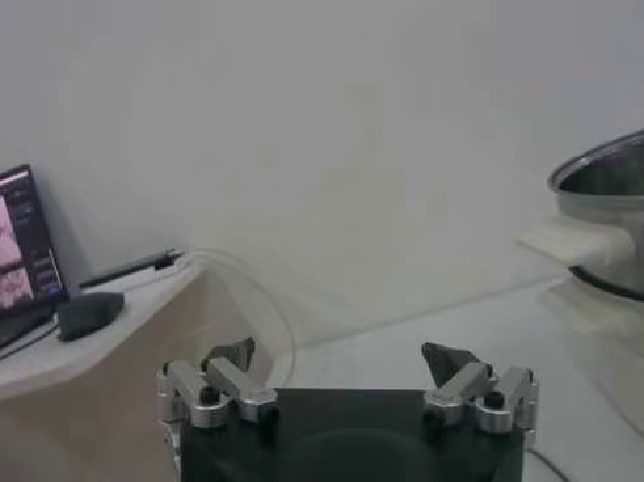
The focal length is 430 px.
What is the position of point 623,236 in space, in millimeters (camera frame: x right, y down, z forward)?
(199, -3, 283)

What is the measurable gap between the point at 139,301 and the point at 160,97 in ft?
1.113

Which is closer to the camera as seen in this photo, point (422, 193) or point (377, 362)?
point (377, 362)

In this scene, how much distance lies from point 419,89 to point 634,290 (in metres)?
0.447

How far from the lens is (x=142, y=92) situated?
711 millimetres

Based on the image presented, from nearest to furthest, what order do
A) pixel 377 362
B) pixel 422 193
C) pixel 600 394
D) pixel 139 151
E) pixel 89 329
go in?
pixel 600 394 < pixel 89 329 < pixel 377 362 < pixel 422 193 < pixel 139 151

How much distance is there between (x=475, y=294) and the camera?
70.2cm

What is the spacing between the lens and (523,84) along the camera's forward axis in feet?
2.065

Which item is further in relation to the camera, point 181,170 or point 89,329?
point 181,170

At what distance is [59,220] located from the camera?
785 millimetres

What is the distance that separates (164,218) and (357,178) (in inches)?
13.46

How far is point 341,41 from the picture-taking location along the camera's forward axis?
25.66 inches

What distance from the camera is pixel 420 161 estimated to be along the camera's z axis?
67.3 centimetres

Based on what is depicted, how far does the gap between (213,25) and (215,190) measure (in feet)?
0.840

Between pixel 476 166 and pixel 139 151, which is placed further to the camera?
pixel 139 151

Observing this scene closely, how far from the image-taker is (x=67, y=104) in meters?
0.733

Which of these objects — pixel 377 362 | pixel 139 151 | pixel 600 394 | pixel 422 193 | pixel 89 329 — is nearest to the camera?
pixel 600 394

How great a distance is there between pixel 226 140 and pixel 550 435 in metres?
0.593

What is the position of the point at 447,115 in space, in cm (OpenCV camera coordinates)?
(18.9, -18.8, 65.3)

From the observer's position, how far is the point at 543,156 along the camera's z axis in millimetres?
647

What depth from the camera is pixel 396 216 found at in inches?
27.40

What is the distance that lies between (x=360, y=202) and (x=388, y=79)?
0.191m

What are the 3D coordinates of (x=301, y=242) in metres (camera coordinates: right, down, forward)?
(-0.035, 0.004, 0.727)
